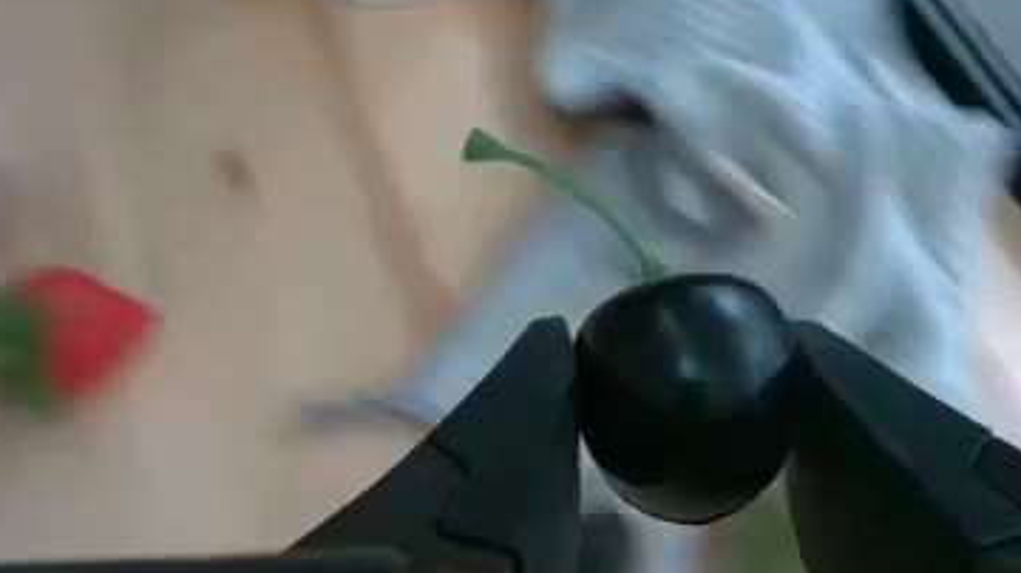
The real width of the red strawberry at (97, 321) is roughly 24mm.
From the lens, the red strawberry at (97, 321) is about 228mm away.
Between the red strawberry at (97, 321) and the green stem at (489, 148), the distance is 131mm.
